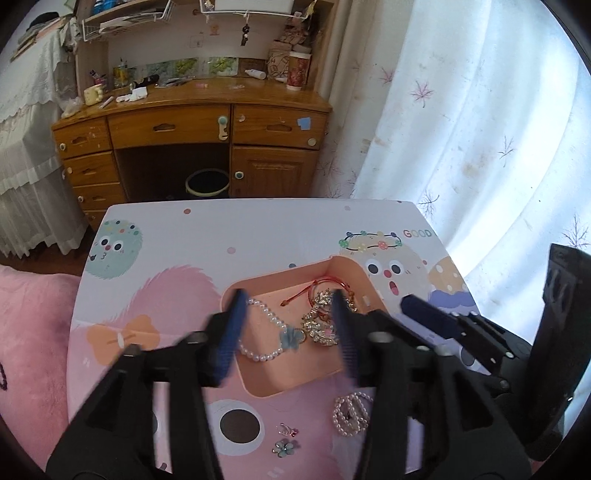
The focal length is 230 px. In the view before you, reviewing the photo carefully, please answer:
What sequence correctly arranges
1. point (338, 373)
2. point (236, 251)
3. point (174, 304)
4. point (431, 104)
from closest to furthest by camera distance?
1. point (338, 373)
2. point (174, 304)
3. point (236, 251)
4. point (431, 104)

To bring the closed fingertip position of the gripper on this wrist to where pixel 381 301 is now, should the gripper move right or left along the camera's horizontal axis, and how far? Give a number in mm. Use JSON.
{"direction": "right", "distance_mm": 108}

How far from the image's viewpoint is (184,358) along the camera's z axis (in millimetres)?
66

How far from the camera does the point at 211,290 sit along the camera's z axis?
27.2 centimetres

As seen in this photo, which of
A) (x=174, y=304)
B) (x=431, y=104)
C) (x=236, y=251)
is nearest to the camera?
(x=174, y=304)

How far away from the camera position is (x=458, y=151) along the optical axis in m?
0.33

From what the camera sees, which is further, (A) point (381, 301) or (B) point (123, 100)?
(B) point (123, 100)

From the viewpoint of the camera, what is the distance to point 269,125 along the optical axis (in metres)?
0.73

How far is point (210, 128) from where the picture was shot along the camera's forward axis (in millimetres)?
698

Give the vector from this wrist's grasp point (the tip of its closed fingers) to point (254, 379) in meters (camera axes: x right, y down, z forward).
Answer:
(-0.038, 0.125, 0.075)

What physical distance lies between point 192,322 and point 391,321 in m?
0.22

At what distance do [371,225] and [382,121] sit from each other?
0.835ft

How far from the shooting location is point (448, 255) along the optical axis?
0.39m

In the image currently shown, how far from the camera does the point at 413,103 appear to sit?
391 millimetres

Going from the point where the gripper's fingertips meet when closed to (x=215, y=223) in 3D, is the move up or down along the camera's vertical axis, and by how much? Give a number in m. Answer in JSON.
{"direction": "up", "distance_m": 0.047}

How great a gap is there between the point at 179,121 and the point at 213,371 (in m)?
0.81

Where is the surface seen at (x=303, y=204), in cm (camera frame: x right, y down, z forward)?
(2.4, -5.1, 41.5)

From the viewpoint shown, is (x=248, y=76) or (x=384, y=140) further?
(x=248, y=76)

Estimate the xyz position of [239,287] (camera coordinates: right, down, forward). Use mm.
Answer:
(-57, 62, 244)

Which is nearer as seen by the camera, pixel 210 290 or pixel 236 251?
pixel 210 290

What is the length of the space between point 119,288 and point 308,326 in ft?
0.85

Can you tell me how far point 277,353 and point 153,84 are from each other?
1.17m

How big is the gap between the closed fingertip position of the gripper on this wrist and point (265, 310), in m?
0.15

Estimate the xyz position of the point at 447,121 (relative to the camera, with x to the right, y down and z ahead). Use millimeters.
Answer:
(345, -243, 367)

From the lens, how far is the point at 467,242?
0.35 m

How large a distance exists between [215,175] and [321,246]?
0.96 metres

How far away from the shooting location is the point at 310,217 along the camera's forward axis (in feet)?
1.29
